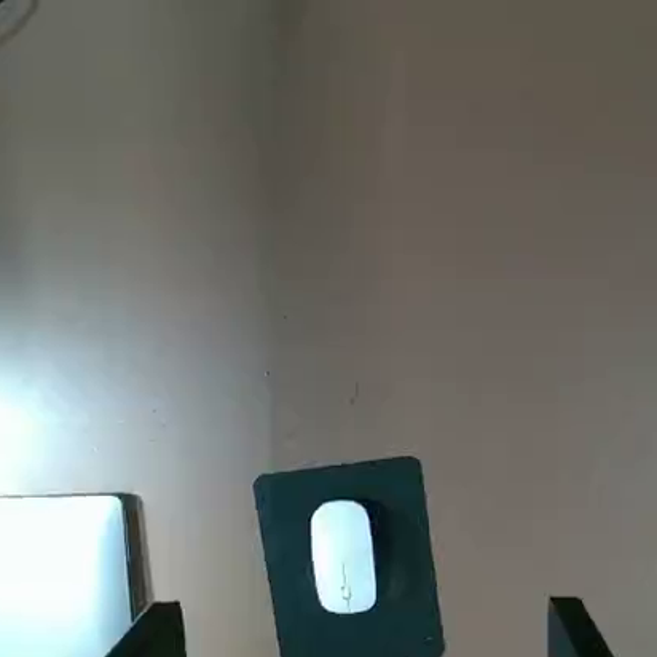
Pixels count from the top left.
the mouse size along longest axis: 4.4 inches
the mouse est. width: 2.4 inches
